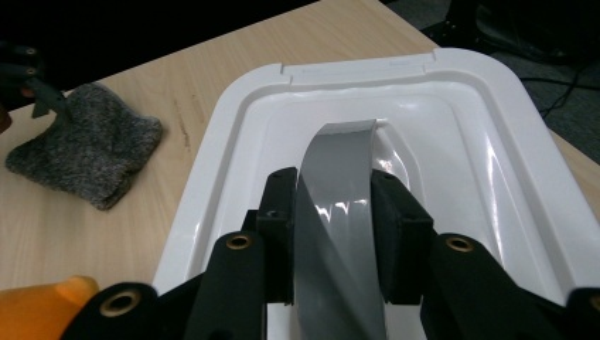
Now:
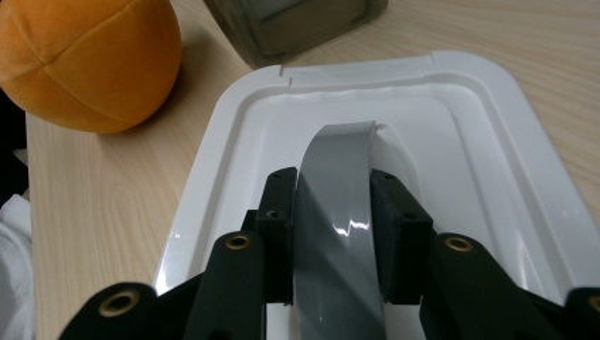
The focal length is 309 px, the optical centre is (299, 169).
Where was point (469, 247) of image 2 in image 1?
on the gripper
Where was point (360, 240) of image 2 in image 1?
moved
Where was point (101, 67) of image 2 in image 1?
out of view
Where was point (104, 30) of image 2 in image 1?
out of view
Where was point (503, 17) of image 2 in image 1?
out of view
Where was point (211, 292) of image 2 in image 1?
on the gripper
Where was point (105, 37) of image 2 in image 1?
out of view
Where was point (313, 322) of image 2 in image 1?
on the gripper
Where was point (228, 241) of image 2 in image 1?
on the gripper
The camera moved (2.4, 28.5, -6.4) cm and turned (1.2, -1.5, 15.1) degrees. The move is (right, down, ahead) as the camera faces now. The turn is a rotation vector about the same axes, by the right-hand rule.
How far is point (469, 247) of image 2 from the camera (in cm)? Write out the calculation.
Same point in image 1: it moves with the camera, so can't triangulate
Depth ≈ 6.5 cm
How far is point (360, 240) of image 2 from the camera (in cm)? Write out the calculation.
Same point in image 1: it moved, so can't triangulate
Depth ≈ 7.6 cm
